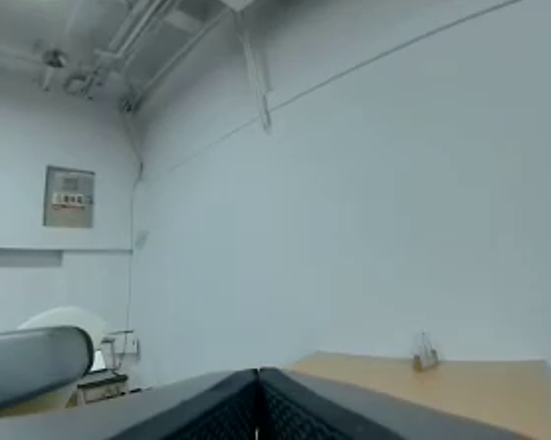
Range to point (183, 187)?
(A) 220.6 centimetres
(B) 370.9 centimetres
(A) 220.6 centimetres
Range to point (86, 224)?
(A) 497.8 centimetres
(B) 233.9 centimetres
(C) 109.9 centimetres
(B) 233.9 centimetres
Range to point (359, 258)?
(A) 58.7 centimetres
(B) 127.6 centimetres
(B) 127.6 centimetres
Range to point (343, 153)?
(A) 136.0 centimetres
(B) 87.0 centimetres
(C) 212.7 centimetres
(A) 136.0 centimetres
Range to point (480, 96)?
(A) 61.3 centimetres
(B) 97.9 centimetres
(B) 97.9 centimetres
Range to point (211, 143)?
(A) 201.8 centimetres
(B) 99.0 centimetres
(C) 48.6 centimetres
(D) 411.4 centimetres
(A) 201.8 centimetres
